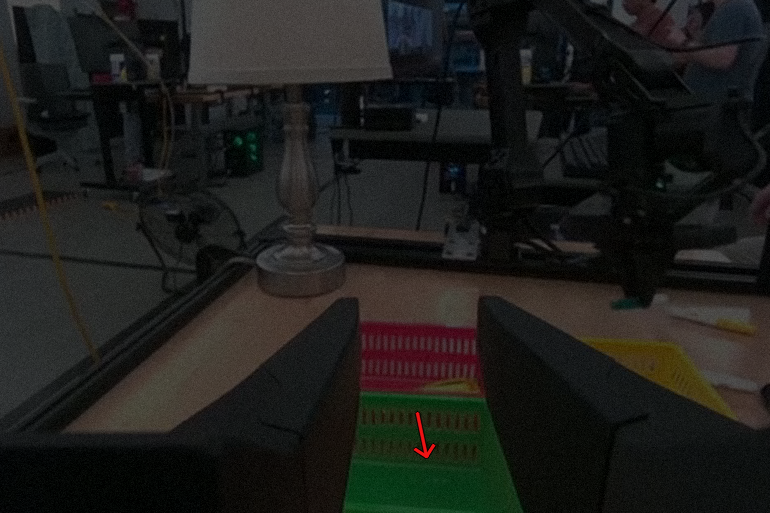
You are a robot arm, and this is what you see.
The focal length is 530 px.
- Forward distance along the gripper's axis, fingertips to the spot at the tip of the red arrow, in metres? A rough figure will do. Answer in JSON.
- {"value_m": 0.23}
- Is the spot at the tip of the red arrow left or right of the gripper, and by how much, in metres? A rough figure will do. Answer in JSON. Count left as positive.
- {"left_m": -0.04}
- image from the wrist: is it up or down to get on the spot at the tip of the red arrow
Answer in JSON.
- {"value": "down"}
